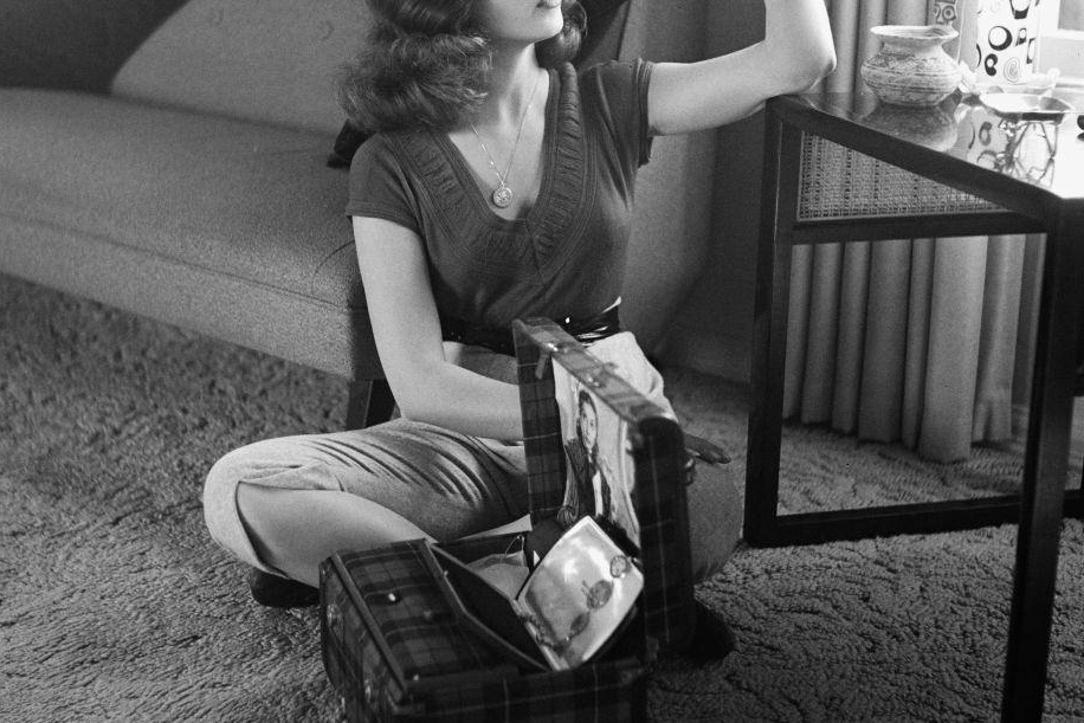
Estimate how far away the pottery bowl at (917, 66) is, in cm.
203.9
